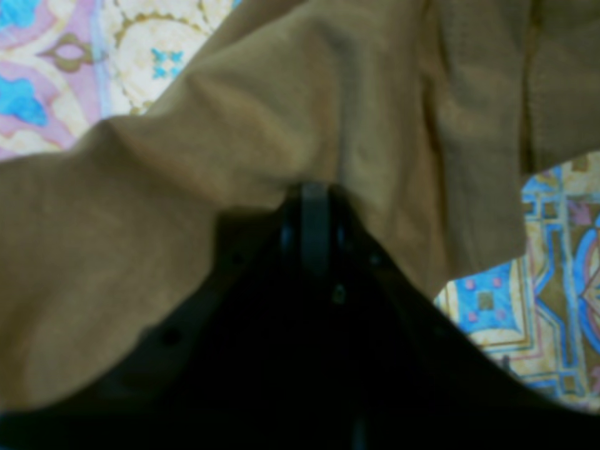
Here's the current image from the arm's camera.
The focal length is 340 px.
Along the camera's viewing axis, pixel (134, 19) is twelve centimetres out.
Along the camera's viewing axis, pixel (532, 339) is fourteen centimetres out.
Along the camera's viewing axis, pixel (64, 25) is twelve centimetres out.
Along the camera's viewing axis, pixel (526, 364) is fourteen centimetres out.
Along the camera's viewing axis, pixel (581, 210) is fifteen centimetres out.
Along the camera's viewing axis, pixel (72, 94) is twelve centimetres out.
